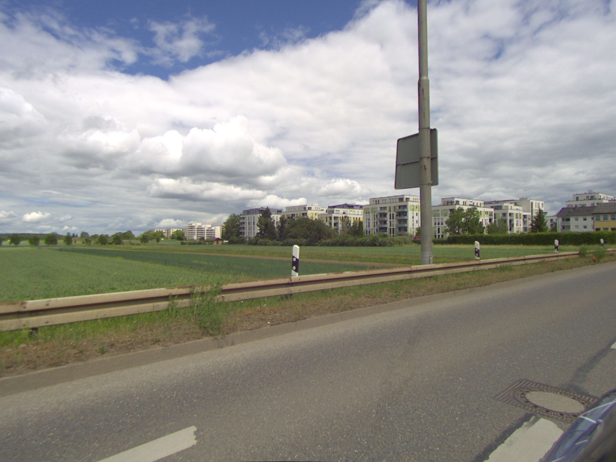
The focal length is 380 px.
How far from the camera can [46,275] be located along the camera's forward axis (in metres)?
23.7

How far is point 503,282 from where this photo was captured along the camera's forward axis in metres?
11.1

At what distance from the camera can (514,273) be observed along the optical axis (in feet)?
40.4

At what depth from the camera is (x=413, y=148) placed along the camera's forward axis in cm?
1132

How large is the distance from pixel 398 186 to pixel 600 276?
8160 millimetres

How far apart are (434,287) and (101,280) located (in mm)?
16914

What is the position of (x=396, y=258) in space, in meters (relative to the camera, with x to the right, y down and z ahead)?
(10.91, 3.32, 48.14)

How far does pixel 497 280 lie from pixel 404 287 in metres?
4.04

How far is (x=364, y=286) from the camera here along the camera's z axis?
321 inches

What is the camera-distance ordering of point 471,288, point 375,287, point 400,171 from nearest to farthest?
point 375,287
point 471,288
point 400,171

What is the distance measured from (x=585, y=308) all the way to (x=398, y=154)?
19.6 feet

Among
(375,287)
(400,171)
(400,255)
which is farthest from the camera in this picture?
(400,255)

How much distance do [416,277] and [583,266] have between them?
37.9 feet

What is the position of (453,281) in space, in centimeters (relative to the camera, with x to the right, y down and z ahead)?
(356, 118, 966)

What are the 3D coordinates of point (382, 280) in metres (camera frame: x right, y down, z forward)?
(1.67, 1.06, 8.76)

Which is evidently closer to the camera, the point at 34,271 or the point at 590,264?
the point at 590,264

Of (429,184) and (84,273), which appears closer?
(429,184)

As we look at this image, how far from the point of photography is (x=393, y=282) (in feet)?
29.0

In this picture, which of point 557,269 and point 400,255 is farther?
point 400,255

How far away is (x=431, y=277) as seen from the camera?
10229mm

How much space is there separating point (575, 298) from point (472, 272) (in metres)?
2.55

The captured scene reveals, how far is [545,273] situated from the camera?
13623mm

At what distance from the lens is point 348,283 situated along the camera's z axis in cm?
790
